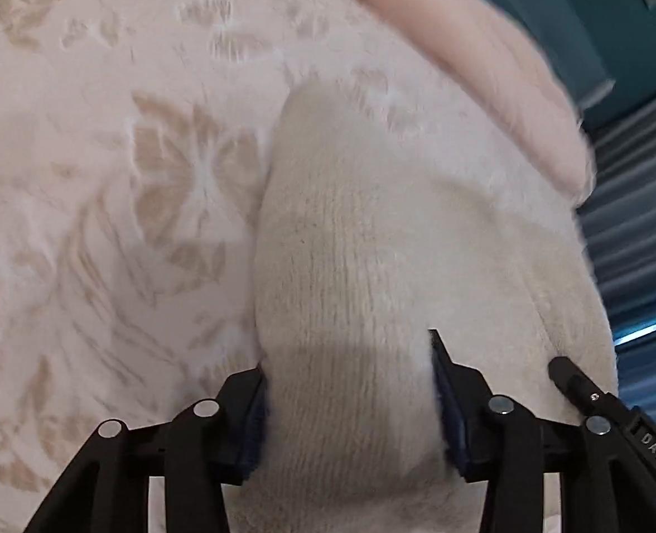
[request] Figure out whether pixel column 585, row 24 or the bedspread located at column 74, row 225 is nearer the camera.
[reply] Pretty sure it's the bedspread located at column 74, row 225.
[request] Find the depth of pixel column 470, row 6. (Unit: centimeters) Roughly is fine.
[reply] Pixel column 470, row 6 sits about 74 cm away.
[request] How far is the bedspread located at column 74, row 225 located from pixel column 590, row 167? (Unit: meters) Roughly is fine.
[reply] approx 1.85 m
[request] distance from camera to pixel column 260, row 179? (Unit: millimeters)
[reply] The depth is 248 mm.
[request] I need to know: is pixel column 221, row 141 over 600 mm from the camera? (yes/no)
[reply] No
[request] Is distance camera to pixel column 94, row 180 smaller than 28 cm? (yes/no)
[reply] Yes
